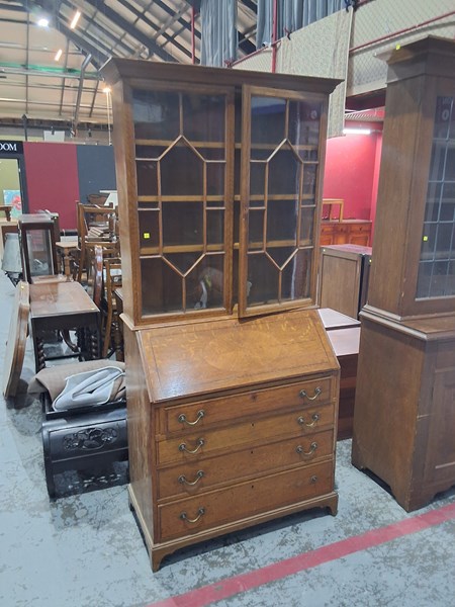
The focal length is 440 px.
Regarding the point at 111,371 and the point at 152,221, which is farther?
the point at 111,371

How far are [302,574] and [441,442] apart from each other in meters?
0.95

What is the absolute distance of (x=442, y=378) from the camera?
2.14m

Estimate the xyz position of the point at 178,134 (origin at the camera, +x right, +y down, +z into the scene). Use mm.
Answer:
(-201, -695, 1815)

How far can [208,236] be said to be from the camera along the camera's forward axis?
1.99m

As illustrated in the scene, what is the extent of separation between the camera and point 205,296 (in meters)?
2.07

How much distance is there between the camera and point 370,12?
11.7 feet

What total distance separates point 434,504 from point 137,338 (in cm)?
177

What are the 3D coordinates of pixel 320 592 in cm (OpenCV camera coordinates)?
(38, 117, 179)

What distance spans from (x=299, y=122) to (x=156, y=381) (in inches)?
51.6

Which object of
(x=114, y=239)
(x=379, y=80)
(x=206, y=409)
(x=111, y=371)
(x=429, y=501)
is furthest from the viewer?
(x=114, y=239)

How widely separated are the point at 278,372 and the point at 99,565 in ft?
3.72

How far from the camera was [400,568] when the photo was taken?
192 centimetres

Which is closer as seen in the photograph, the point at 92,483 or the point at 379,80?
the point at 92,483

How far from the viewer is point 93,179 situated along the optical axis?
10.9 m

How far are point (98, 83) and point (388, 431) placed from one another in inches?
470

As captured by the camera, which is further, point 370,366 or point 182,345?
point 370,366

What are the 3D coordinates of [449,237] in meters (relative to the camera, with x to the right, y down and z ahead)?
(1.16, -0.35, 2.31)

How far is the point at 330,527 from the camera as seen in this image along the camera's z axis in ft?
7.04

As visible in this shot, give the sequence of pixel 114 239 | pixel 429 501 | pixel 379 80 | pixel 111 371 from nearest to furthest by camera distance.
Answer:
pixel 429 501 < pixel 111 371 < pixel 379 80 < pixel 114 239

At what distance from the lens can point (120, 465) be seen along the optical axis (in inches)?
104

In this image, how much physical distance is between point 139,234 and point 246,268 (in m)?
0.49

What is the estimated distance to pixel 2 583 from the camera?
1.82 m
